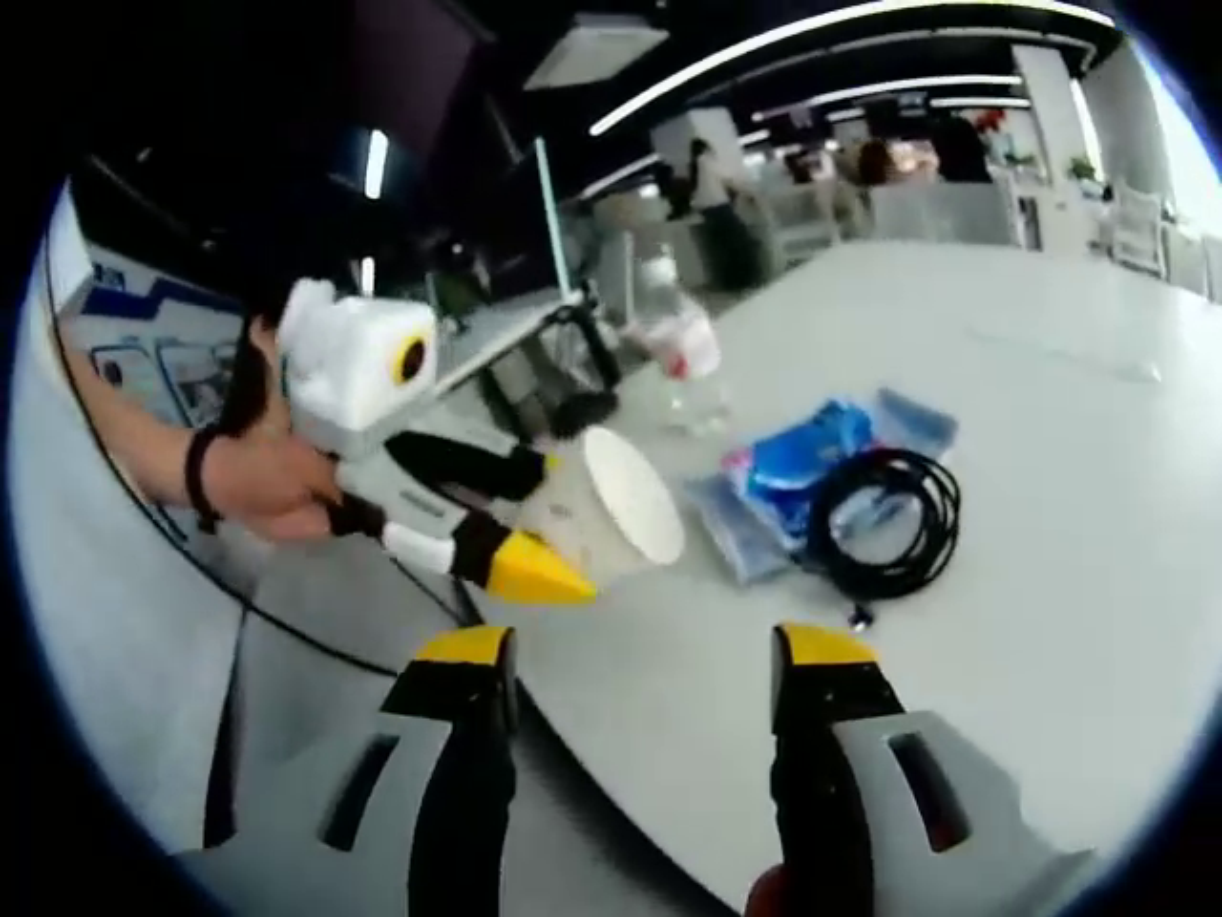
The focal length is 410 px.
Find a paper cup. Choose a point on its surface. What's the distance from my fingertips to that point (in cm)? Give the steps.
Where the fingertips would meet: at (662, 614), depth ≈ 12.8 cm
Paper cup: at (604, 507), depth ≈ 16.2 cm
Ahead = object depth − fingertip depth = 16.2 − 12.8 = 3.4 cm
Right of the fingertips ≈ -2.1 cm
Down from the fingertips ≈ -3.2 cm
Straight-line distance = √(ahead² + right² + down²) = √(3.4² + (-2.1)² + (-3.2)²) = 5.1 cm
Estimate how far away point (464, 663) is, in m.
0.080
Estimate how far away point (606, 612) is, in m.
0.266
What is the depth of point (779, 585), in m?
0.231
